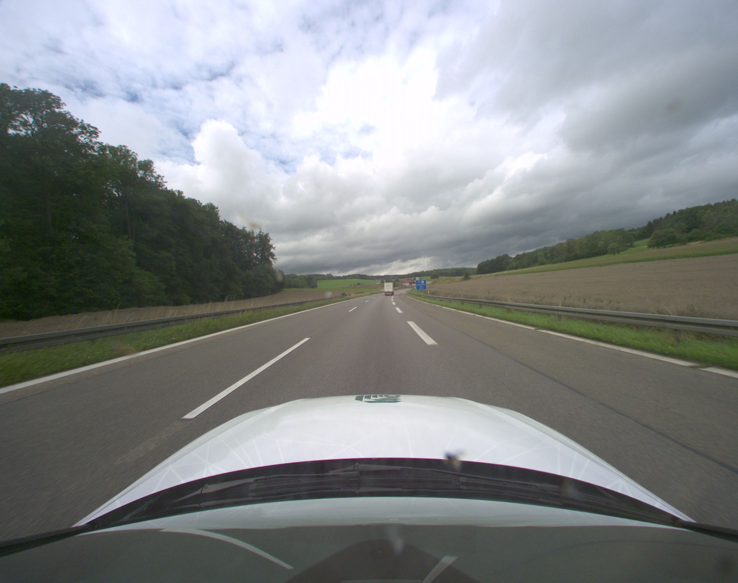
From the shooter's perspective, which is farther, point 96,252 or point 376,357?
point 96,252

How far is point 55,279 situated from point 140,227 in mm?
24459

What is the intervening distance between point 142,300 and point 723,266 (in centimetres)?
9644

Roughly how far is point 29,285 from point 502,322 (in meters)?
53.8

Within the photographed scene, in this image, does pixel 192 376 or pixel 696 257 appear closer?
pixel 192 376

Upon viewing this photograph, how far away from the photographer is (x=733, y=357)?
499cm

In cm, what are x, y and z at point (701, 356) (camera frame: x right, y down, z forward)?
(639, 128, 538)

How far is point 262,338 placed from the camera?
914 cm

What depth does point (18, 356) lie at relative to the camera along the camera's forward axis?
5.18 metres

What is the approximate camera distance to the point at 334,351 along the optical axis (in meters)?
7.02

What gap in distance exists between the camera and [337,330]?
10903mm

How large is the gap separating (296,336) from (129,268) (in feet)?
180

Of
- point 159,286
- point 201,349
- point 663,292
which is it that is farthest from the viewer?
point 159,286

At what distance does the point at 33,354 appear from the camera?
18.5 feet

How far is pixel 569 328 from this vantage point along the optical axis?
30.2 ft

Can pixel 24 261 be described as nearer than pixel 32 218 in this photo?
Yes

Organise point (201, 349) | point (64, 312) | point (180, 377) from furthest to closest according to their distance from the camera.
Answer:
point (64, 312)
point (201, 349)
point (180, 377)

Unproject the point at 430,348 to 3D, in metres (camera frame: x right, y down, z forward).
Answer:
(1.51, 1.53, 7.32)

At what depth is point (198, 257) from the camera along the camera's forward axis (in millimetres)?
75183

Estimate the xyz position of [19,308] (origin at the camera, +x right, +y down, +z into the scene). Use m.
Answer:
(-43.60, 2.22, 33.98)

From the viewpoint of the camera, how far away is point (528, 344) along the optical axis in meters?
7.45

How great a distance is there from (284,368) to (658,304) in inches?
824

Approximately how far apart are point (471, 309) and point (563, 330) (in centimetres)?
880
